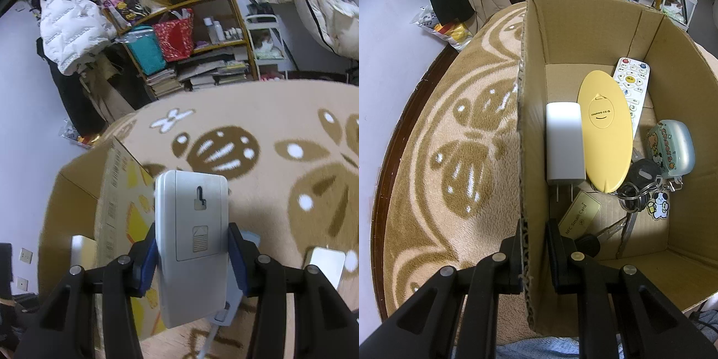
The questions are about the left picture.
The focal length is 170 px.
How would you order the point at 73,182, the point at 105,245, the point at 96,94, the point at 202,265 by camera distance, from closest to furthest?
1. the point at 202,265
2. the point at 105,245
3. the point at 73,182
4. the point at 96,94

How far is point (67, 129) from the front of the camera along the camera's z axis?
941 mm

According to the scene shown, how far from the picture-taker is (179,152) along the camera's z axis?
0.979 ft

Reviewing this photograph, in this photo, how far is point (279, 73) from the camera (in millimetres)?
860

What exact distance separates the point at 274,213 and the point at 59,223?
0.312 metres

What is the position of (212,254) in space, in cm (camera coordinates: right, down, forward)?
(2.0, 4.7, 9.8)

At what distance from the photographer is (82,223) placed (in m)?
0.265

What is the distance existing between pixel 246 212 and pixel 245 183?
42mm

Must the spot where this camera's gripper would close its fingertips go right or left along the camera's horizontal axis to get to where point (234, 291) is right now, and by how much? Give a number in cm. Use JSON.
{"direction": "right", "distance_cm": 4.0}

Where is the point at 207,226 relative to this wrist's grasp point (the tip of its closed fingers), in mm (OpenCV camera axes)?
(4, -11, -29)

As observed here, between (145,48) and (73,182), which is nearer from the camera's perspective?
(73,182)

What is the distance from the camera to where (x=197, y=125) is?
0.324m

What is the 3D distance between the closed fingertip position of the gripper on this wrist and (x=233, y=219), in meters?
0.093

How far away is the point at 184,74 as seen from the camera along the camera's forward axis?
924 millimetres

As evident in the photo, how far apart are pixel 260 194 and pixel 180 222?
151 millimetres

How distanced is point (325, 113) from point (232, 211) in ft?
0.883

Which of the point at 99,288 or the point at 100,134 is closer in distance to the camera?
the point at 99,288

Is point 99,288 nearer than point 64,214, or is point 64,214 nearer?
point 99,288

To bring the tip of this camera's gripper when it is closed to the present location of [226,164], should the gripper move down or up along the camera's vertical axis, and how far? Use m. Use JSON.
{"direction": "up", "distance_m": 0.062}

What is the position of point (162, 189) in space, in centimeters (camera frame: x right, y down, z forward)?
(-0.9, 0.6, 9.4)

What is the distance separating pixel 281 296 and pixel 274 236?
14.4 cm

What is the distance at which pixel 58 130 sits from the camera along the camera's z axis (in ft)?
3.054

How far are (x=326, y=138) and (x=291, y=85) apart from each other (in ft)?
0.656

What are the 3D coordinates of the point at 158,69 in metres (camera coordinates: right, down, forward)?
(-0.136, -0.657, 0.858)

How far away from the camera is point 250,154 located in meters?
0.241

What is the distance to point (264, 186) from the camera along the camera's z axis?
0.205m

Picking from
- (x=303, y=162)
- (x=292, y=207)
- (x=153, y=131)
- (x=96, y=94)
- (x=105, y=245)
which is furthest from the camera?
(x=96, y=94)
